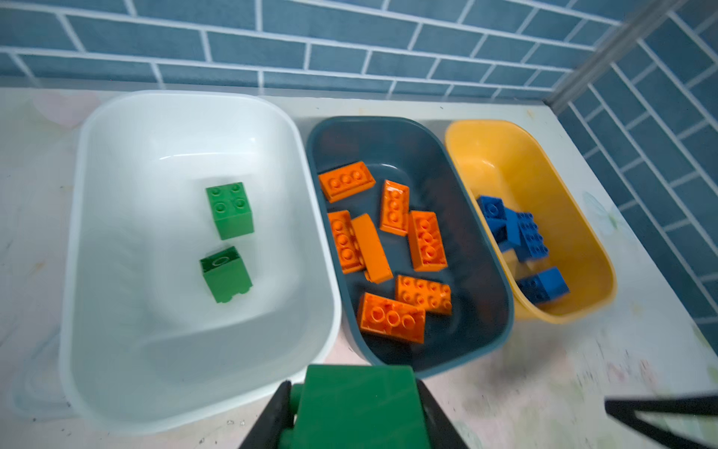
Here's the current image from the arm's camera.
Would the orange lego at (385, 317) have to move rightward in the image to sit directly above or below the square green brick at (228, 197)?
no
Suppose the camera faces due south. Is the square green brick at (228, 197) on the east or west side of the orange lego at (385, 317)?
east
To turn away from the white container at (168, 357), should the wrist camera pan left or right?
right
Which would use up less space in a suitcase: the white container at (168, 357) or the square green brick at (228, 197)?
the square green brick
Which half of the photo could you skip when looking for the white container at (168, 357), right or left?
right
